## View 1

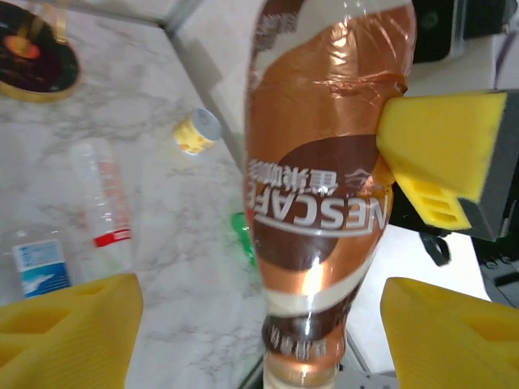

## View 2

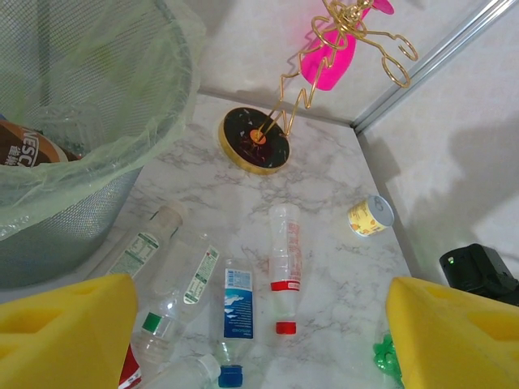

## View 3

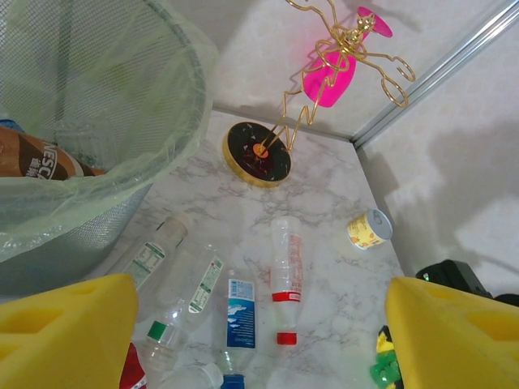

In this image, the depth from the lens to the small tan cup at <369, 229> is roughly 65.5 cm.
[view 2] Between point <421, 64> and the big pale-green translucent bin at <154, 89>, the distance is 69.2 cm.
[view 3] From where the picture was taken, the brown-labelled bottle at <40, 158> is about 29.0 cm away.
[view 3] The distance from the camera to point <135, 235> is 46.7 cm.
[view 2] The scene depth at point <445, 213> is 71.5 cm.
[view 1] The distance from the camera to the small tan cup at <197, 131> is 58.5 cm.
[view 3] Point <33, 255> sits 25.0 cm from the camera.
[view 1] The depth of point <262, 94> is 10.4 cm.
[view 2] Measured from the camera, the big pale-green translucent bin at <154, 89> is 29.7 cm away.
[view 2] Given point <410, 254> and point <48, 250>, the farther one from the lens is point <410, 254>.
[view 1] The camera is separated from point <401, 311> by 8.2 cm.
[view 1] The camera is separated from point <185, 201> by 57.5 cm.
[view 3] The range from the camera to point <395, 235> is 83.0 cm.
